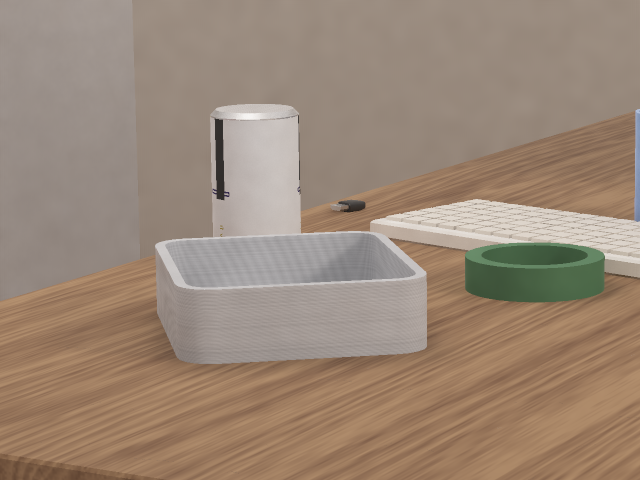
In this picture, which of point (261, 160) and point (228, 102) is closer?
point (261, 160)

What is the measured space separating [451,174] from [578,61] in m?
3.39

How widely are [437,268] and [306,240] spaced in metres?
0.15

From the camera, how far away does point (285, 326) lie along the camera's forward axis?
1.36 m

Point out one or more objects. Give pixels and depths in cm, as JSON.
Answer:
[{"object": "can", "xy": [255, 170], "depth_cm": 160.7}]

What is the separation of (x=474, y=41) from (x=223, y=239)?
12.750 feet

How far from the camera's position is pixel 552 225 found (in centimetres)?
172.3

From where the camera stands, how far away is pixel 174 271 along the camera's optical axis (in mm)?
1407

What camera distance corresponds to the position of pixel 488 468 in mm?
1124

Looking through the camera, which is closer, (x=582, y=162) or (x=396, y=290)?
(x=396, y=290)

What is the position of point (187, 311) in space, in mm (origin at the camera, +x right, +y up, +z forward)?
(-82, -44, 1356)

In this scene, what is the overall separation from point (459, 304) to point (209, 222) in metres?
3.74

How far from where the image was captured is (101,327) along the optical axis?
146.5 centimetres

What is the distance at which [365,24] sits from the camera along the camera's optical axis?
17.277 ft

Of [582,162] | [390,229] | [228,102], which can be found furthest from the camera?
[228,102]

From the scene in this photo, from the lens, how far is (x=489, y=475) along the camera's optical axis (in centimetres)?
111.1

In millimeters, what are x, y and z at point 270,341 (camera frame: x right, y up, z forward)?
(-31, -63, 1360)

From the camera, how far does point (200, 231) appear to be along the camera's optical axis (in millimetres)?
5238
